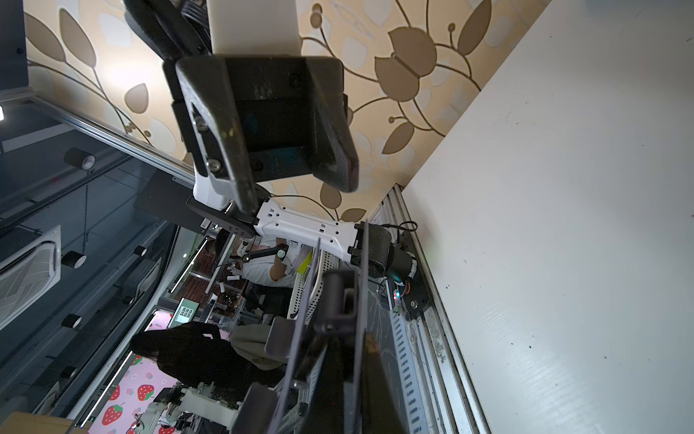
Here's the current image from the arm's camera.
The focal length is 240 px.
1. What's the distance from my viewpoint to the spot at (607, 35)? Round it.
About 36 cm.
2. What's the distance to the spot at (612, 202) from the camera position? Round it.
About 27 cm.
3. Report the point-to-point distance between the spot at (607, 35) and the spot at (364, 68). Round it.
About 44 cm.
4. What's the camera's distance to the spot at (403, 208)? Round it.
About 67 cm.
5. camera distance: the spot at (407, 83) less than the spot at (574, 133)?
Nope.
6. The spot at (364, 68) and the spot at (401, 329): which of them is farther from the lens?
The spot at (364, 68).
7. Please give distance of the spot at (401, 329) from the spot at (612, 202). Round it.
About 36 cm.
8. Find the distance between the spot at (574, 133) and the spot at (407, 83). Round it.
About 39 cm.
